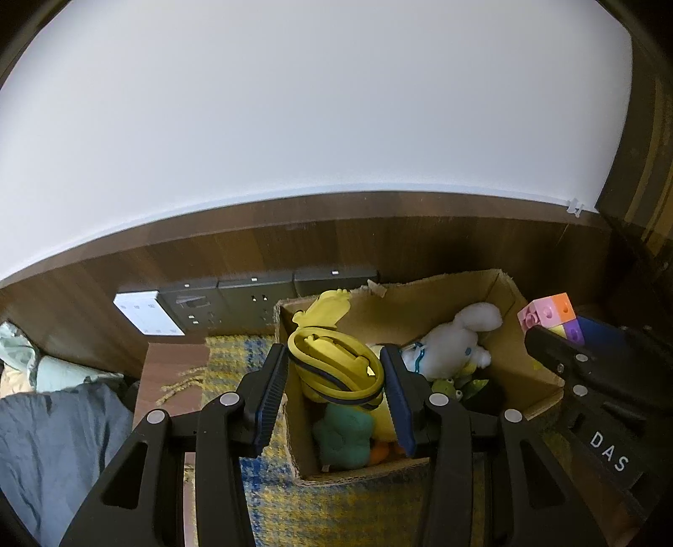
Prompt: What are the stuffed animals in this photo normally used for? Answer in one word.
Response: Play

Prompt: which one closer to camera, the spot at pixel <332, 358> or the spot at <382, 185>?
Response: spot at pixel <332, 358>

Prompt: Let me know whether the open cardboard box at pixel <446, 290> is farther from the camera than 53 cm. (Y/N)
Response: N

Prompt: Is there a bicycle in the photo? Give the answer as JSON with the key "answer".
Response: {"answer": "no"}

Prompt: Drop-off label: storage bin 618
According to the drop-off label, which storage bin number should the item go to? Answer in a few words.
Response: Storage bin 618

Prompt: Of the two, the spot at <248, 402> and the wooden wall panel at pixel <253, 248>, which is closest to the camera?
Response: spot at <248, 402>

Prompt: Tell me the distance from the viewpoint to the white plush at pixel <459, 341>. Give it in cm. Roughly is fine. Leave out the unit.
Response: 23

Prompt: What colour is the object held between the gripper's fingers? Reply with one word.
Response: Yellow

